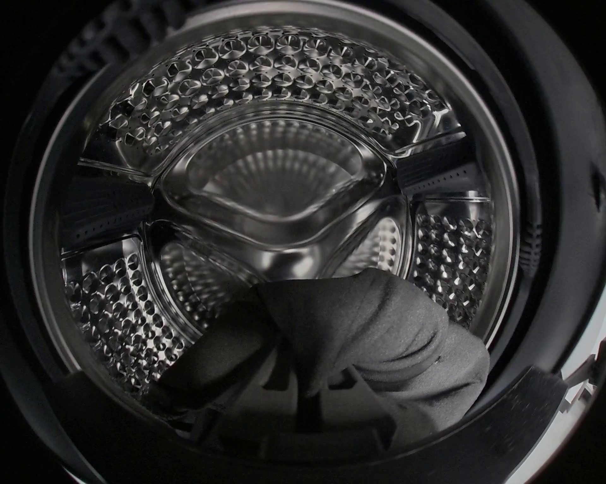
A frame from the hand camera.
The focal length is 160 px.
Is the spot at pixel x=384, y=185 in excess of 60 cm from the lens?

no

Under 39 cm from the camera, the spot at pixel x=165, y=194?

yes

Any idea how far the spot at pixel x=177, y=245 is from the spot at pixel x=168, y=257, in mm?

about 29 mm

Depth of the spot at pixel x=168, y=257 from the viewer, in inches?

about 9.1 in

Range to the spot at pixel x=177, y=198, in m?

about 0.214 m

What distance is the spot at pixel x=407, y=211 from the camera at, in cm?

about 28.4 cm

